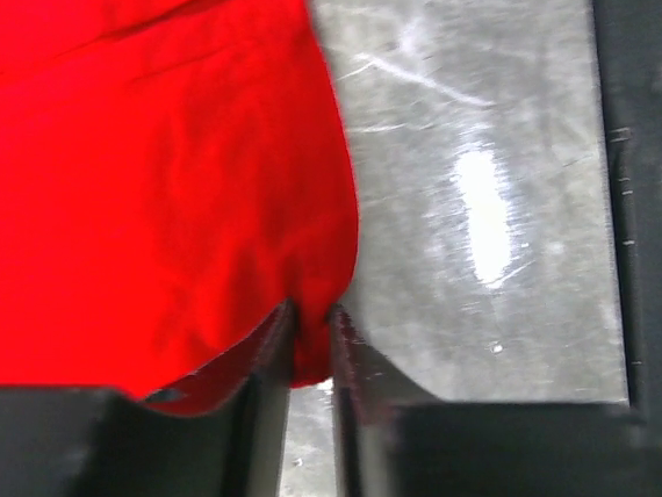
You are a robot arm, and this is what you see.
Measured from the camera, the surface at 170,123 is 140 millimetres away.
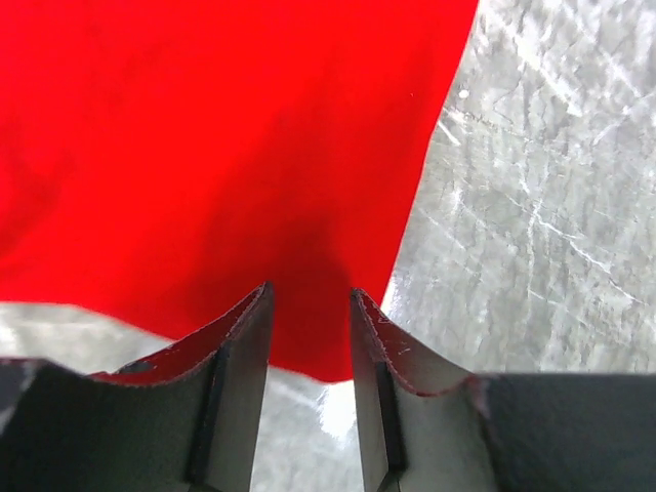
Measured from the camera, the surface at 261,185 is 173 millimetres away.
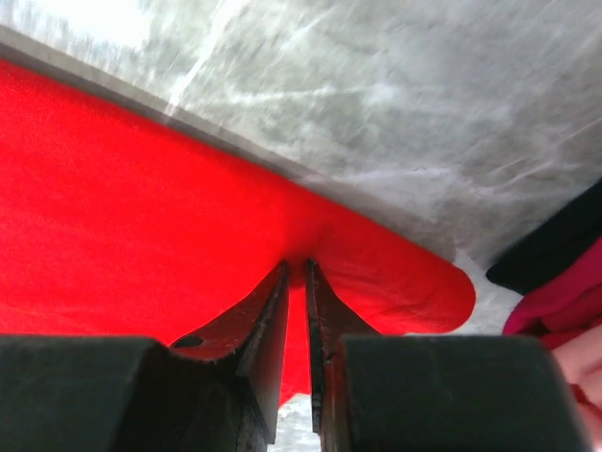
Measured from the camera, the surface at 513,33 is 91 millimetres away.
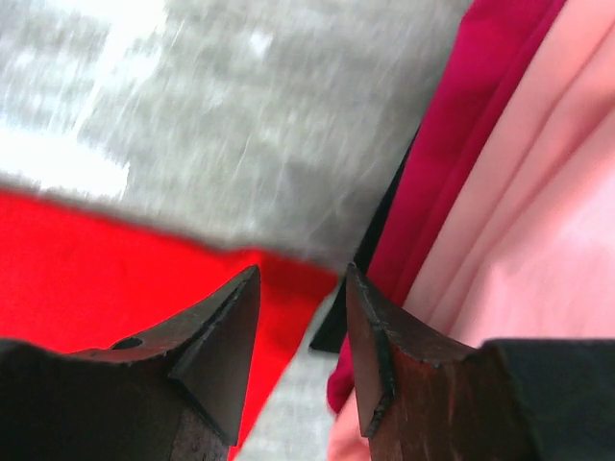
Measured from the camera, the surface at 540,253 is 97 millimetres away.
